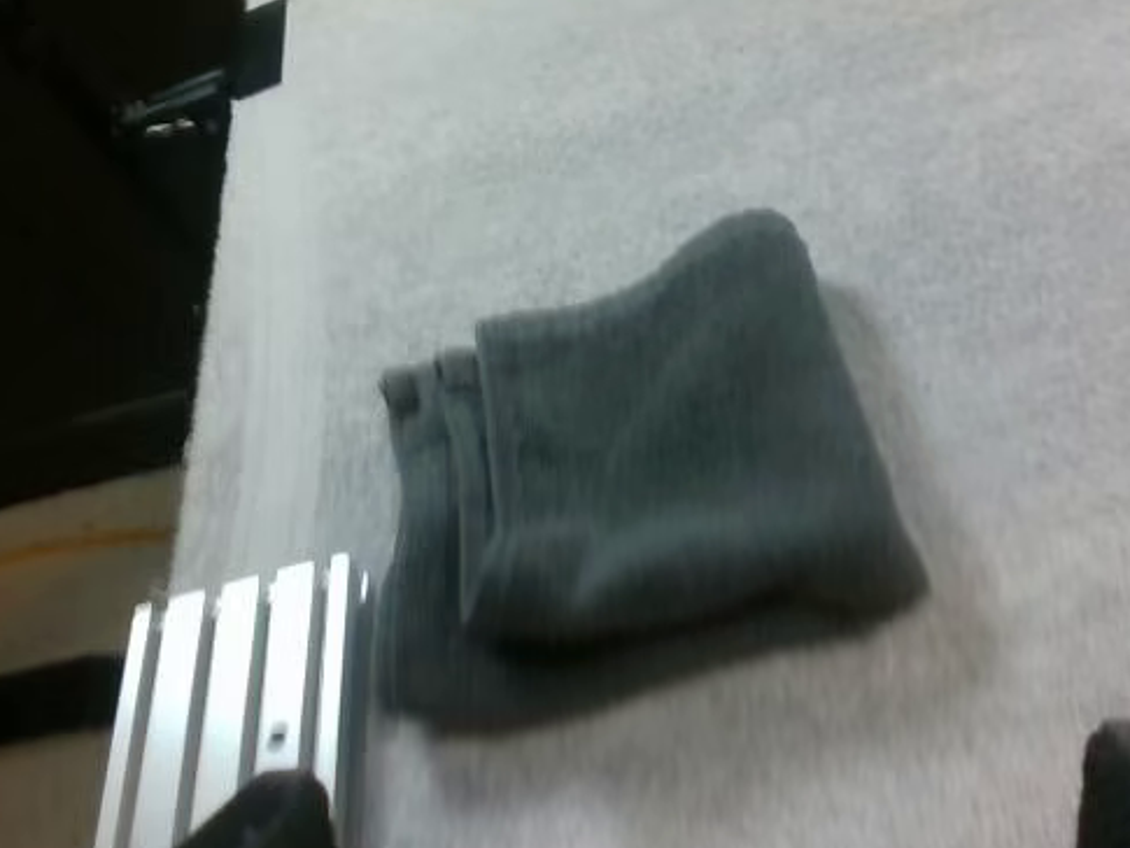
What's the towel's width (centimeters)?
The real-world width of the towel is close to 14.8 centimeters.

